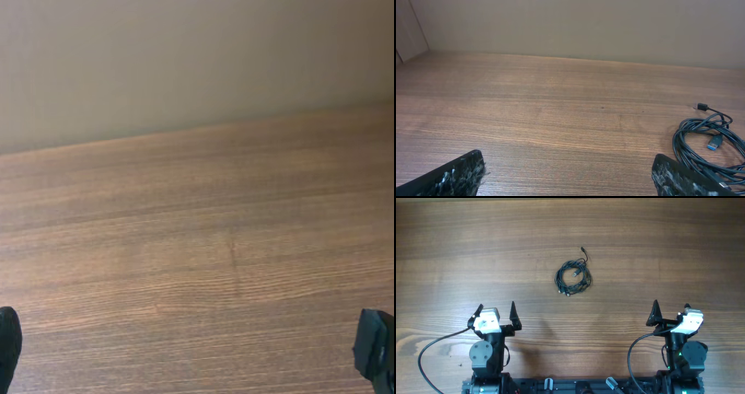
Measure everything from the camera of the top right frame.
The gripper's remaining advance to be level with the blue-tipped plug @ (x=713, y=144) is 166 mm.
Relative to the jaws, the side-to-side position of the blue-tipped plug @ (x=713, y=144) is 247 mm right.
